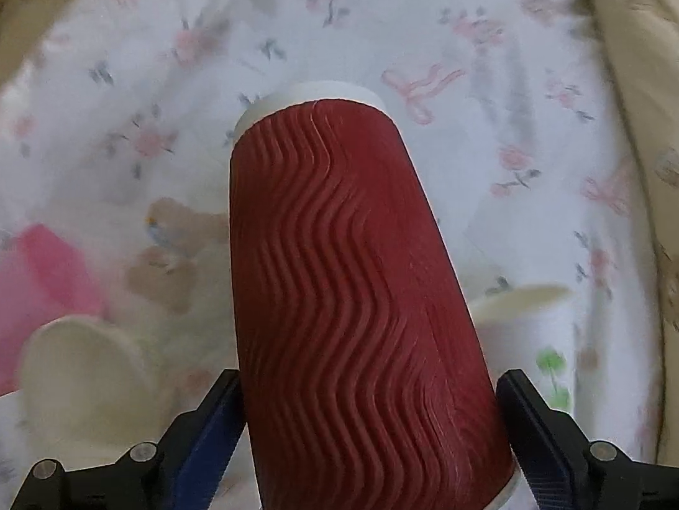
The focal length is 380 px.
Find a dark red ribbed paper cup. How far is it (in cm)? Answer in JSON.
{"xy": [351, 321], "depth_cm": 8.6}
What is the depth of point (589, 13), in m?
0.30
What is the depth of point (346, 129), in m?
0.11
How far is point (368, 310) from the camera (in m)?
0.09
